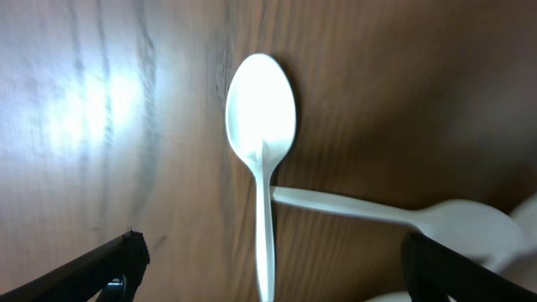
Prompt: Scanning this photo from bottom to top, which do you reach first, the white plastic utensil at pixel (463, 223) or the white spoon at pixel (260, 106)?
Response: the white plastic utensil

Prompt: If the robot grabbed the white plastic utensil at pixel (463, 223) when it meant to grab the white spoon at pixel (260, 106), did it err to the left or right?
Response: right

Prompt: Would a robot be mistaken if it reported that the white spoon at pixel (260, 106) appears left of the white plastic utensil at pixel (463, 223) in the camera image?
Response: no

